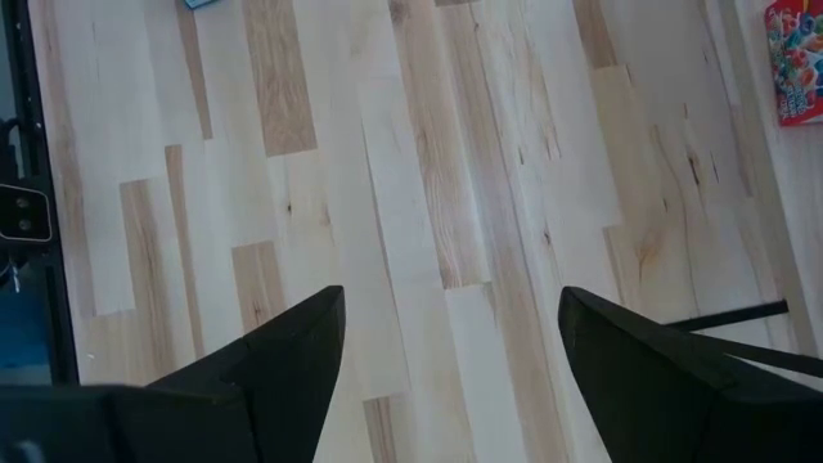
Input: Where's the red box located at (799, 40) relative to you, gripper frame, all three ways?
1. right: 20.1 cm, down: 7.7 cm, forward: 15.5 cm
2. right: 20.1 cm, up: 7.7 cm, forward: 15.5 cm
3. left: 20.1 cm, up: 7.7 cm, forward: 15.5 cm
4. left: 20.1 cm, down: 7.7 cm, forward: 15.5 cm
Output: 2. right: 20.1 cm, up: 7.7 cm, forward: 15.5 cm
